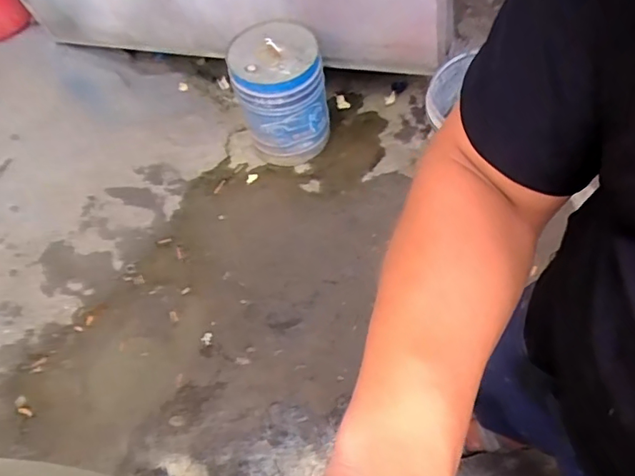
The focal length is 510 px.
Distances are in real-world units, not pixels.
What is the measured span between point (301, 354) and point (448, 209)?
1.115 meters

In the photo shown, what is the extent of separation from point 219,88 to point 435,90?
1.019m

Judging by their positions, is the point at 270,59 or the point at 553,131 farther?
the point at 270,59

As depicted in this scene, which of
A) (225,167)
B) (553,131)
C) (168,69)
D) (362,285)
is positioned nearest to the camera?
(553,131)

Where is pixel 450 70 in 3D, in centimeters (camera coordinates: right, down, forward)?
(34.8, -43.9, 132.7)

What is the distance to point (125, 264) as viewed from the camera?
166.6 cm

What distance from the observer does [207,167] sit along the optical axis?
1.828 m

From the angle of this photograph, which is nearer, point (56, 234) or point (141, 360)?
point (141, 360)

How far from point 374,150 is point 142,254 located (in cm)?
82.7

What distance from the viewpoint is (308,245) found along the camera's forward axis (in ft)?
5.096

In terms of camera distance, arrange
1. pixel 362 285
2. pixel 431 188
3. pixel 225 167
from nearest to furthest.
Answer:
pixel 431 188 → pixel 362 285 → pixel 225 167

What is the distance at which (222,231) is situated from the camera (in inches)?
65.99

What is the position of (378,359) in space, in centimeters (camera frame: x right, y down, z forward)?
(3.2, 6.4, 26.8)

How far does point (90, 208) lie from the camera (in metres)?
1.726

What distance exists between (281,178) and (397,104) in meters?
0.488

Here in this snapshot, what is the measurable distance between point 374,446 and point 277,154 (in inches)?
60.04

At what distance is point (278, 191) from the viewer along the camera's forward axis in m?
1.723

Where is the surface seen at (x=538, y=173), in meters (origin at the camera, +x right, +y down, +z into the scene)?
(0.127, -0.037, 0.288)

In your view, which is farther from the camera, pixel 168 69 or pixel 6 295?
pixel 168 69

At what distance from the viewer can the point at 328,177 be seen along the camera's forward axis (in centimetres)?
171.7

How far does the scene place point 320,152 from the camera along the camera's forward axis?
1.777 m

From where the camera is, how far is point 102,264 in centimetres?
167.2

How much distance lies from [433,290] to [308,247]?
49.96 inches
